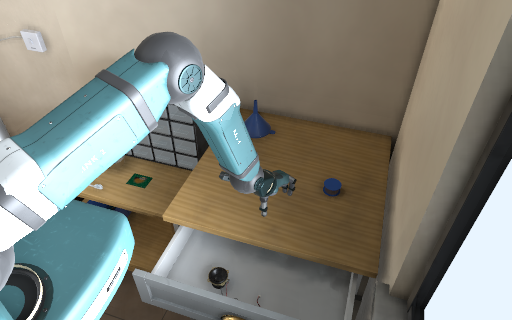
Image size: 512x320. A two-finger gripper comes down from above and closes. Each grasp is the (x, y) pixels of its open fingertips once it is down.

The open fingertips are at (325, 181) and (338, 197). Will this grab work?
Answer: Yes

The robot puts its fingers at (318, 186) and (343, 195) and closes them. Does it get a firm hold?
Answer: Yes

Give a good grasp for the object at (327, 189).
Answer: [[320, 186], [343, 191]]

